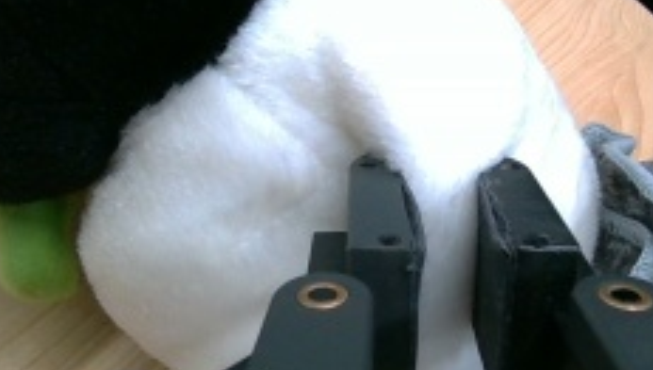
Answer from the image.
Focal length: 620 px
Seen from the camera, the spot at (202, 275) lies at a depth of 4.4 inches.
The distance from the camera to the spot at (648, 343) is 2.4 inches.
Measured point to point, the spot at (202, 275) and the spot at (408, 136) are 1.8 inches apart.
